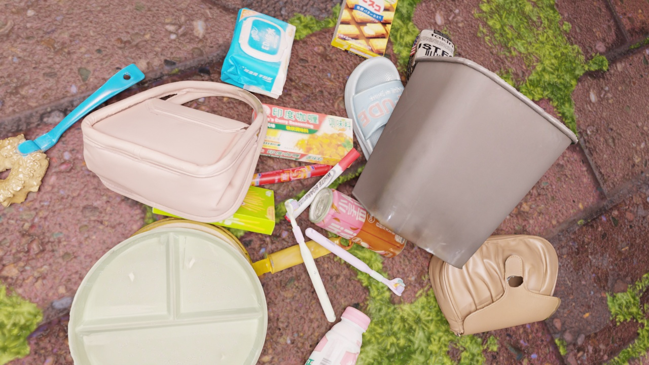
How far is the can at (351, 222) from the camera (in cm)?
68.6
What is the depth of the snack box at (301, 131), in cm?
70.6
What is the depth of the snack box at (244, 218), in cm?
63.4
